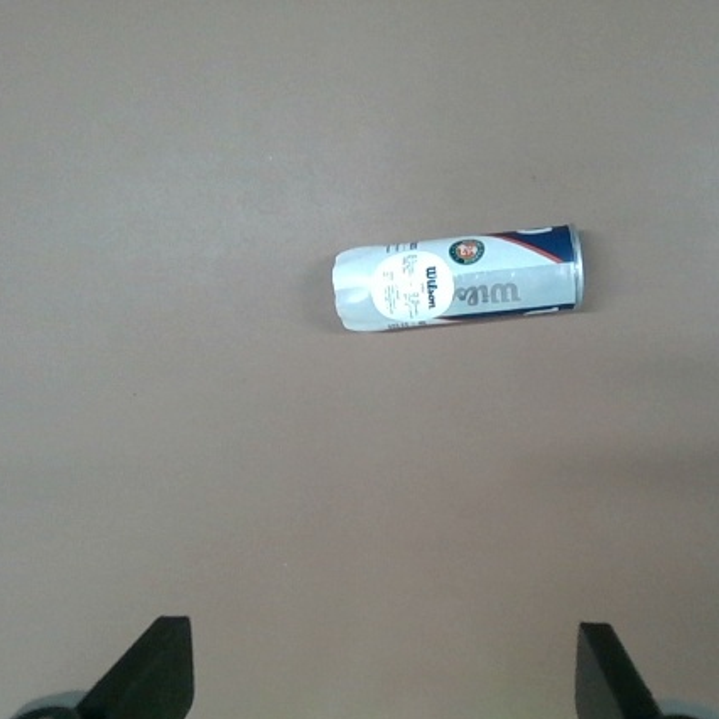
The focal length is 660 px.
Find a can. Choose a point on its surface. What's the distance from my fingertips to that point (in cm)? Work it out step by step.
Where the fingertips would meet: at (386, 659), depth ≈ 16.4 cm
Can: at (461, 279), depth ≈ 55.0 cm
Forward = object depth - fingertip depth = 55.0 - 16.4 = 38.6 cm
Right of the fingertips ≈ 3.9 cm
Down from the fingertips ≈ -17.4 cm
Total distance = √(forward² + right² + down²) = √(38.6² + 3.9² + (-17.4)²) = 42.5 cm
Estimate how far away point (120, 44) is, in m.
0.598
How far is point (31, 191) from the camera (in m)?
0.631
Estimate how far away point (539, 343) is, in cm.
62.9
